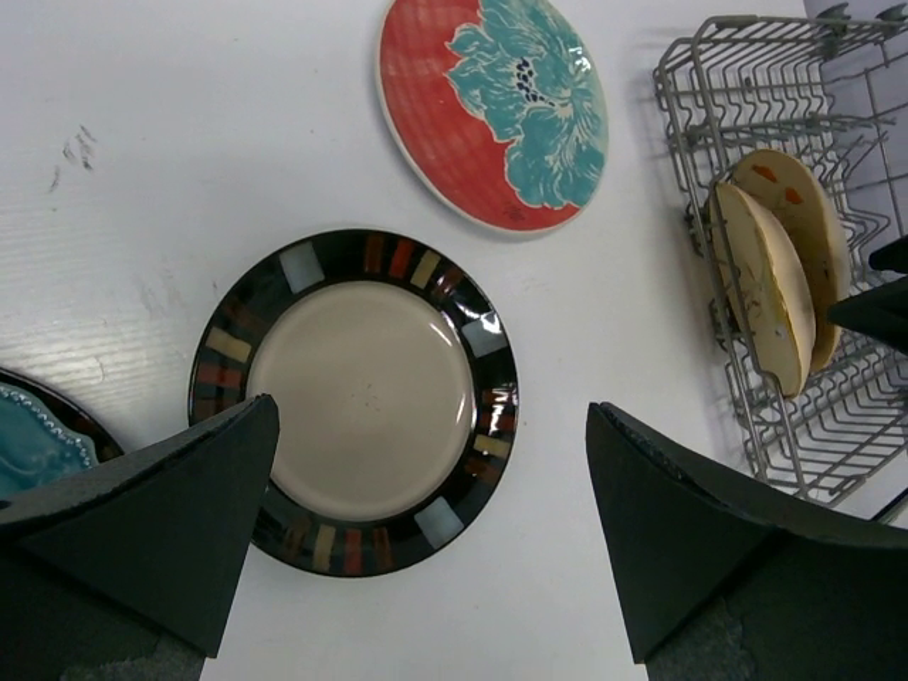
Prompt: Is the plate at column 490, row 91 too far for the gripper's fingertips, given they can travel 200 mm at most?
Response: Yes

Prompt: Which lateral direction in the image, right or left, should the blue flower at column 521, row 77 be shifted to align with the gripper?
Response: Left

